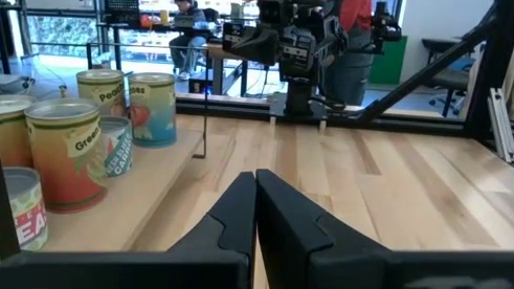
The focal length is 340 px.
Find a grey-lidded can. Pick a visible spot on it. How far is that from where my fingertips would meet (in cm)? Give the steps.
Where the fingertips would meet: pixel (253, 184), depth ≈ 11.0 cm
Grey-lidded can: pixel (115, 126), depth ≈ 42.8 cm
Ahead = object depth - fingertip depth = 42.8 - 11.0 = 31.8 cm
Right of the fingertips ≈ -14.4 cm
Down from the fingertips ≈ -1.8 cm
Straight-line distance = √(ahead² + right² + down²) = √(31.8² + (-14.4)² + (-1.8)²) = 35.0 cm
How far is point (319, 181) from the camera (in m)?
0.51
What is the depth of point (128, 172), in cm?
42.9
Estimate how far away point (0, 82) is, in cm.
352.3
